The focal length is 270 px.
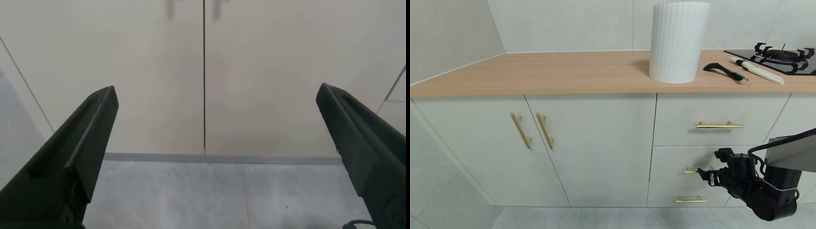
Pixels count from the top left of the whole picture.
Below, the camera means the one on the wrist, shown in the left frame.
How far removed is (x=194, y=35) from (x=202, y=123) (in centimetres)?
23.9

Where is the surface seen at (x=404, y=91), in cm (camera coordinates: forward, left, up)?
(58.8, -43.7, 4.9)

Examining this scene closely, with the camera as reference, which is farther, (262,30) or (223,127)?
(223,127)

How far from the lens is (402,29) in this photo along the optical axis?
0.486m

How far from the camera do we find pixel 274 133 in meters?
0.691

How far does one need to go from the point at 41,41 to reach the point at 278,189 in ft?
2.270

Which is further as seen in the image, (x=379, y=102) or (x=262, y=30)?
(x=379, y=102)

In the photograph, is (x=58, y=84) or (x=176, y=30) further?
(x=58, y=84)

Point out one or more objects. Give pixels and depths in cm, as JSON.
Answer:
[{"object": "cabinet doors", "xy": [283, 44], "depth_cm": 50.8}]

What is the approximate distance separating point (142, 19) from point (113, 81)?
0.541 feet

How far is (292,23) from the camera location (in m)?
0.477

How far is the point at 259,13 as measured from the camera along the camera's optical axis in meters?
0.464

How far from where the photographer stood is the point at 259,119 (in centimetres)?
65.4

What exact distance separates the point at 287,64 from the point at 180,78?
0.714 ft

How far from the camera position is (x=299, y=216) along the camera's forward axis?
73.1 cm

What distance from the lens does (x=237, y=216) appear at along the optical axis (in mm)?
733

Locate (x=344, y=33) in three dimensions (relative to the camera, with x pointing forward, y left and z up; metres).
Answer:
(0.492, -0.257, 0.148)

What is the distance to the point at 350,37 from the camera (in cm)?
49.7
